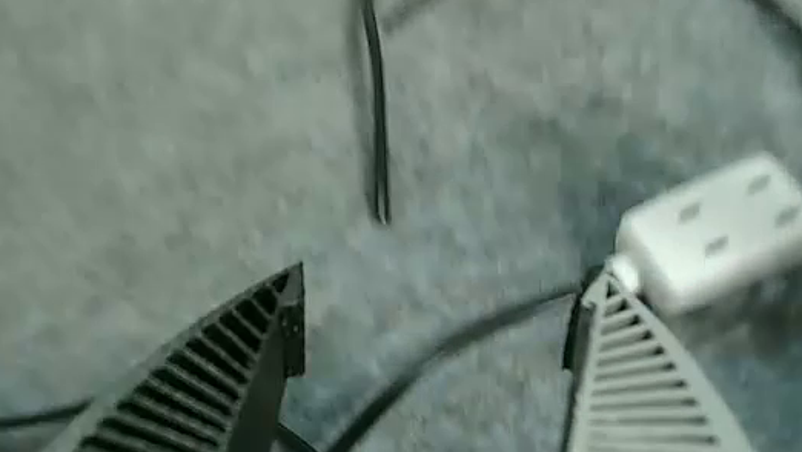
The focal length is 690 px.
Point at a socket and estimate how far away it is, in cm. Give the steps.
Position in the image: (727, 232)
Opposite edges: (693, 179), (745, 287)
Size in pixels = sqrt((745 - 693)^2 + (287 - 179)^2) = 120 px
True size ≈ 3.3 cm
Depth = focal length * true size / size in pixels = 690 * 3.3 / 120 = 19.0 cm
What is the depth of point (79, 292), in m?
0.257
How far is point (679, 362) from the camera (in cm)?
9.6
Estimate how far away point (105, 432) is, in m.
0.086
